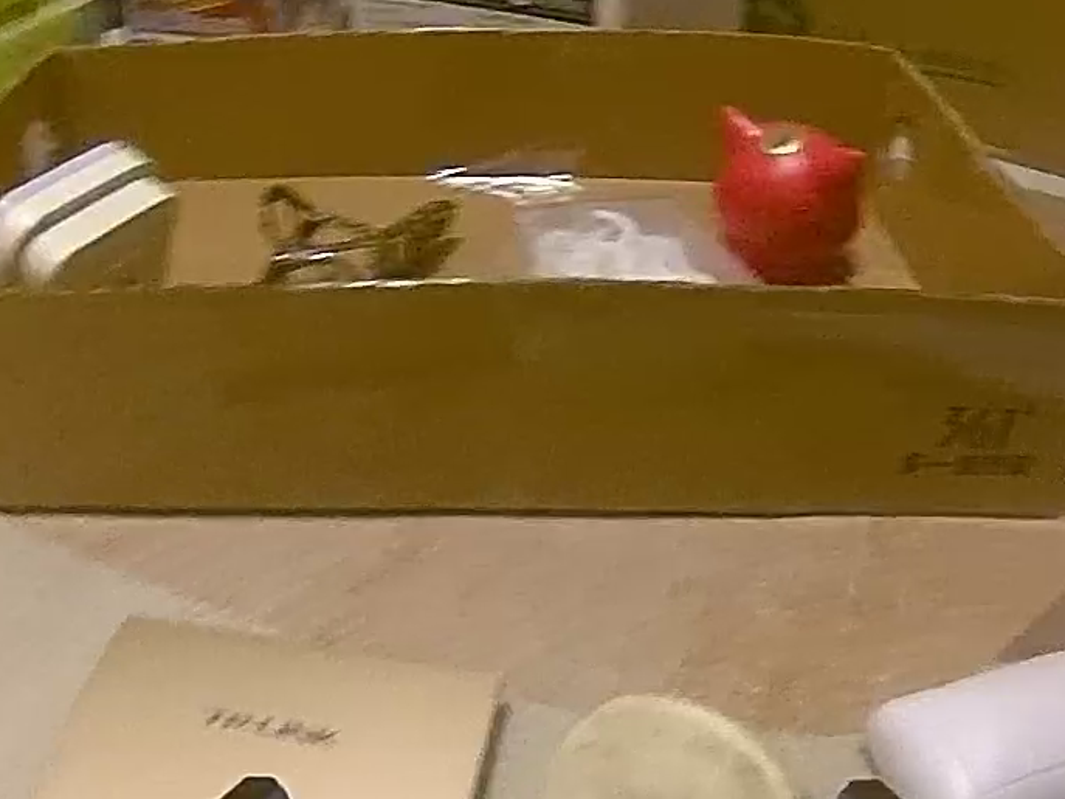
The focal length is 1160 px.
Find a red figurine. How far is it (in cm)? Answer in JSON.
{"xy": [783, 190], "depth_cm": 31.8}
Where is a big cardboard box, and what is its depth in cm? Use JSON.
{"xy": [696, 399], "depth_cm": 26.3}
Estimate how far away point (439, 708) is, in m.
0.226
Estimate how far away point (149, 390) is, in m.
0.254
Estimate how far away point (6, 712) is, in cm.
22.8
